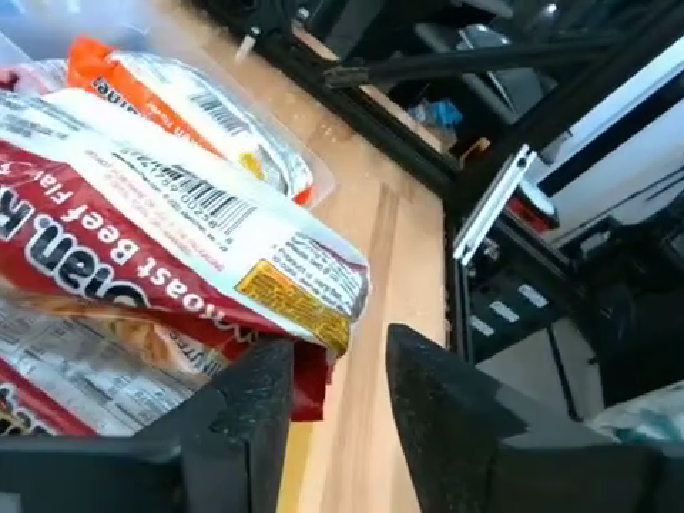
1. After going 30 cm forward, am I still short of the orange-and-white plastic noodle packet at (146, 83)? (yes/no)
No.
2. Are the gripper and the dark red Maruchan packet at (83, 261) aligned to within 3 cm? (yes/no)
No.
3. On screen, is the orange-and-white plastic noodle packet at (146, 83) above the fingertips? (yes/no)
Yes.
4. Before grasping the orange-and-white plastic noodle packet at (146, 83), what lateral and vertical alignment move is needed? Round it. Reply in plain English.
Needs 8 cm to the left and 6 cm up to point at the orange-and-white plastic noodle packet at (146, 83).
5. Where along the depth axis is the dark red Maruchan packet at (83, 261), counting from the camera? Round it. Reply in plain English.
Looks like 11 cm.
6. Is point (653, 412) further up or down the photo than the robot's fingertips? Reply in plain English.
In the photo, point (653, 412) appears further down.
